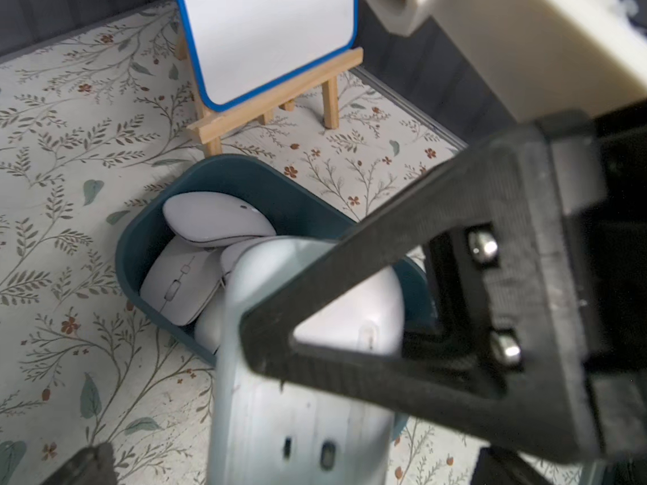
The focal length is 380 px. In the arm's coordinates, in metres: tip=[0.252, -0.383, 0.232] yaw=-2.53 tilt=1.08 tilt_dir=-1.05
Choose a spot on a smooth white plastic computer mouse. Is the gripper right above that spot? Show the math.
Smooth white plastic computer mouse: pixel (298, 443)
Where the gripper would land: (285, 466)
Offset right in the image ≈ 0.002 m
Offset up in the image ≈ 0.005 m
Image right, in the arm's axes = (cos(yaw), sin(yaw)) = (cos(-2.53), sin(-2.53)) = (-0.819, -0.574)
Image up, in the arm's axes = (-sin(yaw), cos(yaw)) = (0.574, -0.819)
Move = offset right * image right + offset up * image up = 0.002 * (-0.819, -0.574) + 0.005 * (0.574, -0.819) = (0.001, -0.005) m
Goal = tip + move = (0.252, -0.383) + (0.001, -0.005) = (0.253, -0.388) m
Length of the move = sqrt(0.001^2 + (-0.005)^2) = 0.005 m
Lined up (within 0.02 m)? 0.005 < 0.02, so yes
